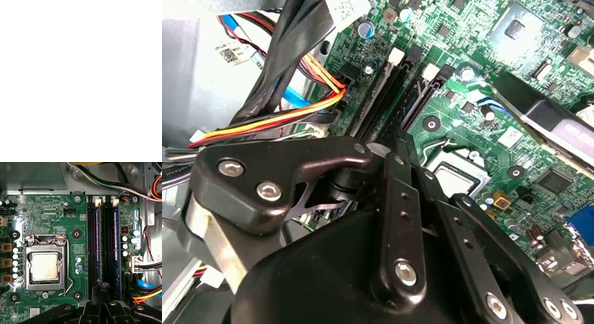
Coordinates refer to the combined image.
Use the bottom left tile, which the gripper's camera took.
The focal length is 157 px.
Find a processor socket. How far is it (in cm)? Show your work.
Position in the image: (45, 266)
Endpoints: (43, 252), (44, 280)
Apparent size = sqrt((44 - 43)^2 + (280 - 252)^2) = 28 px
Physical size: about 3.2 cm
Depth = focal length * physical size / apparent size = 157 * 3.2 / 28 = 17.9 cm
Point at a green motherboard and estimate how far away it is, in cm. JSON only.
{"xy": [47, 213], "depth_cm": 19.3}
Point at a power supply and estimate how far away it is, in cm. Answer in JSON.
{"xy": [12, 162], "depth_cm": 13.0}
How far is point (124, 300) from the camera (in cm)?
18.1
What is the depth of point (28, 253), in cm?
18.4
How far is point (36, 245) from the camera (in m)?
0.18
